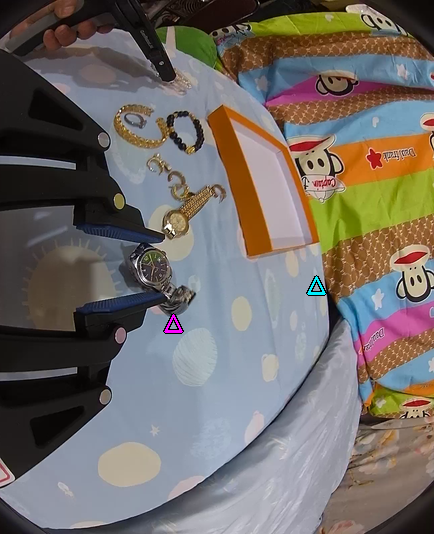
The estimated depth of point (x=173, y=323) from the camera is 15.1 centimeters.
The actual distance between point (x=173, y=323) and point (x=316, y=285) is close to 33.8 centimeters.
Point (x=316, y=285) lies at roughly 38.1 centimeters from the camera.
